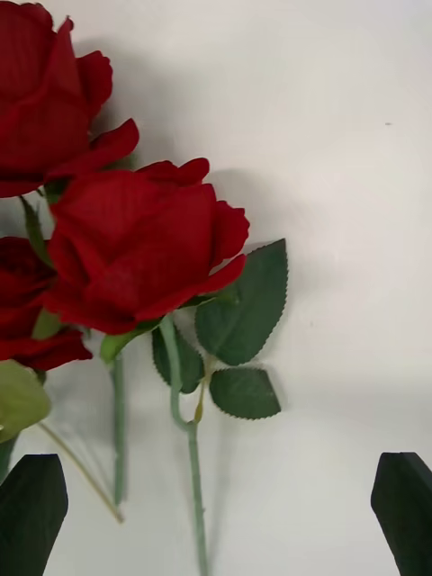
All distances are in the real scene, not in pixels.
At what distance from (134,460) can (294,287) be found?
6.94 inches

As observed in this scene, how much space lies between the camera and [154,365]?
22.6 centimetres

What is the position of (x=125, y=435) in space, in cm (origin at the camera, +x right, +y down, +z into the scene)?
(-6.1, 10.4, 25.1)

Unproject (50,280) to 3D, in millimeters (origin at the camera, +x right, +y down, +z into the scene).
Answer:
(-82, -5, 181)

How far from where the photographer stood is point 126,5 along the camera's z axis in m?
0.164

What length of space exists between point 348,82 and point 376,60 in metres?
0.013

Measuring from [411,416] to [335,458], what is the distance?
5.2 cm

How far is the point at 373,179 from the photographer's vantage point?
0.527 ft

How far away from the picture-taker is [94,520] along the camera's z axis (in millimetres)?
293

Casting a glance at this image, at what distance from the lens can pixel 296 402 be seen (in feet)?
0.681

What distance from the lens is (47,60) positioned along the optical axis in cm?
13.4

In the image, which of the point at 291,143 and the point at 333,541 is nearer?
the point at 291,143

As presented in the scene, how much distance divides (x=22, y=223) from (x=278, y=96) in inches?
6.53

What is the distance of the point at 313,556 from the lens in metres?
0.242

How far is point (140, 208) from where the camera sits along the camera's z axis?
0.127 m

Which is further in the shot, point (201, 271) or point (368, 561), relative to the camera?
point (368, 561)

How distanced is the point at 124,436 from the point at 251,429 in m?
0.094

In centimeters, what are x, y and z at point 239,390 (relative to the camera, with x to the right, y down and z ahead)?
(1.6, 5.7, 20.1)

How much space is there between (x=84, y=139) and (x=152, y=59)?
0.172 ft

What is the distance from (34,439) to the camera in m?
0.280
